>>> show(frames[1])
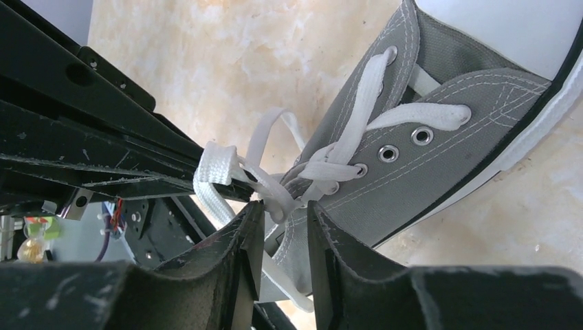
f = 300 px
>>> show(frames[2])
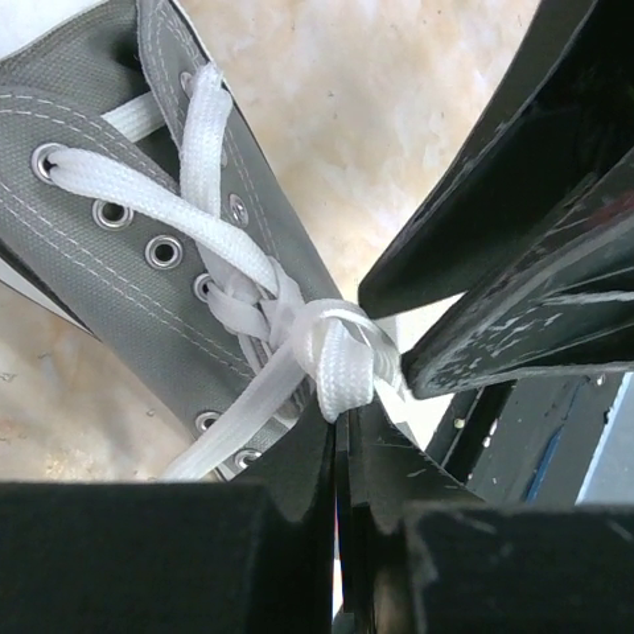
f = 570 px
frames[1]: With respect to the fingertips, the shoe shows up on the right side of the frame.
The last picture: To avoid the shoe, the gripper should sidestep right.
